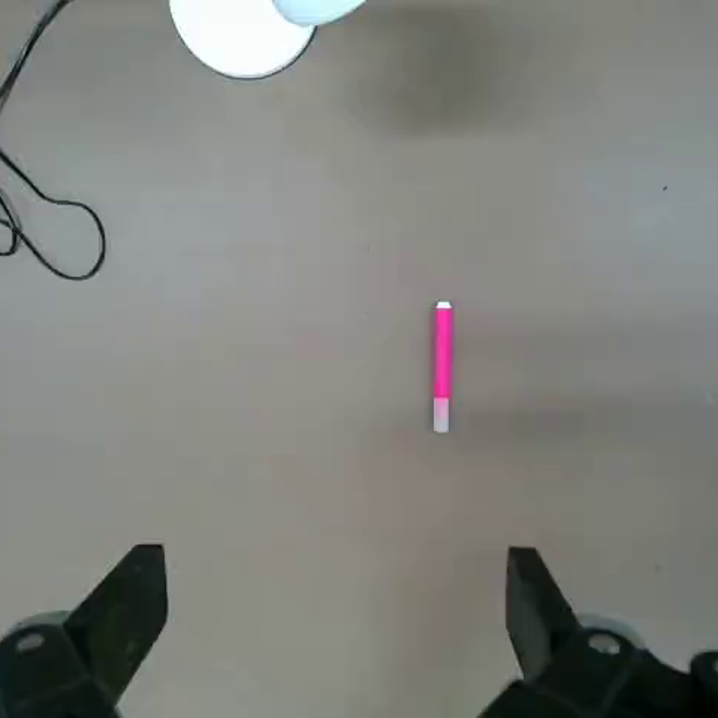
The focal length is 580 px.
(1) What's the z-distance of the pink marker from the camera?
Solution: 0.59 metres.
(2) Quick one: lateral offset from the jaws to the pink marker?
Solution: Right 0.07 metres.
